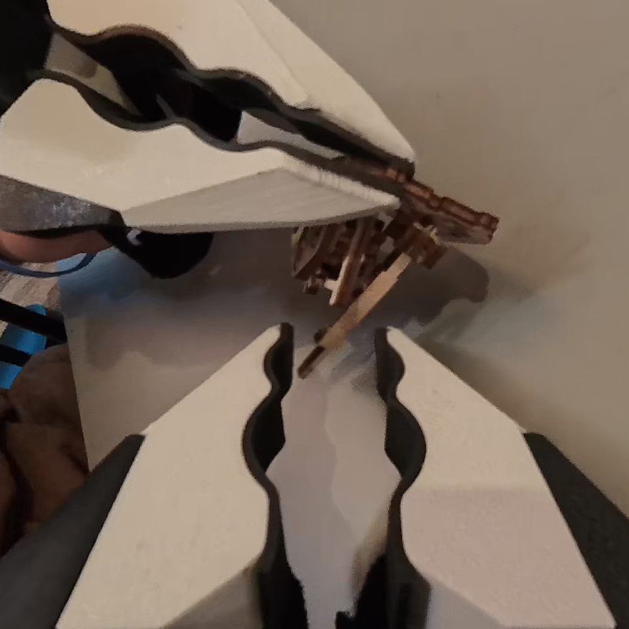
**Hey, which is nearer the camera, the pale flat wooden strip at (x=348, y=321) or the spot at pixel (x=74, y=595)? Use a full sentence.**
Of the pale flat wooden strip at (x=348, y=321) and the spot at pixel (x=74, y=595), nearest the camera position is the spot at pixel (x=74, y=595).

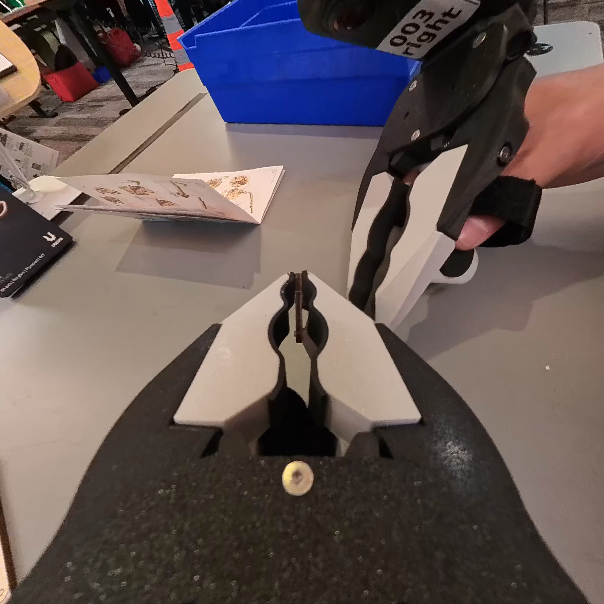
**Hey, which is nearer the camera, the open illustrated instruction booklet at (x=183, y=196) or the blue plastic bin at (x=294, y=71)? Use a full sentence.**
Of the open illustrated instruction booklet at (x=183, y=196) and the blue plastic bin at (x=294, y=71), nearest the camera position is the open illustrated instruction booklet.

